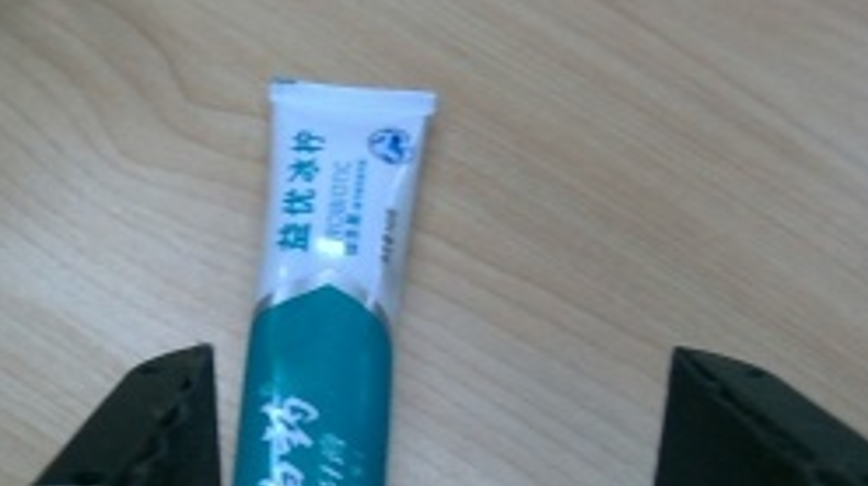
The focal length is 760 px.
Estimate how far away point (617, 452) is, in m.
0.190
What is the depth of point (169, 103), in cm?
21.7
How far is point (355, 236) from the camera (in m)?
0.186
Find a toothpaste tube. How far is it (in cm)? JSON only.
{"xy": [320, 456], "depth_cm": 16.4}
